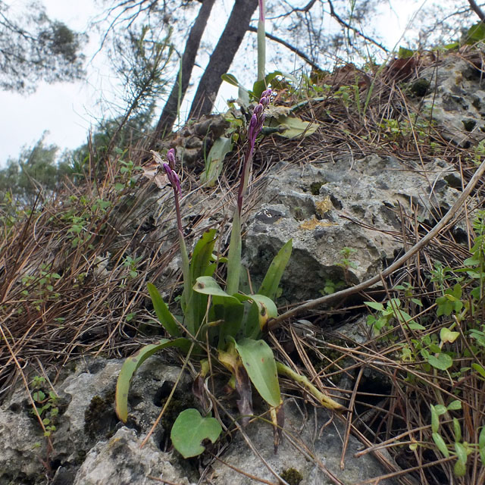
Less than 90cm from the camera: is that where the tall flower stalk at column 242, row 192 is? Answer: yes
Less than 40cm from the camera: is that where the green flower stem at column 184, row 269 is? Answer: no
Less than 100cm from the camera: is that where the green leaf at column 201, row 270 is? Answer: yes
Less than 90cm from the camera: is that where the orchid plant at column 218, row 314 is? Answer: yes
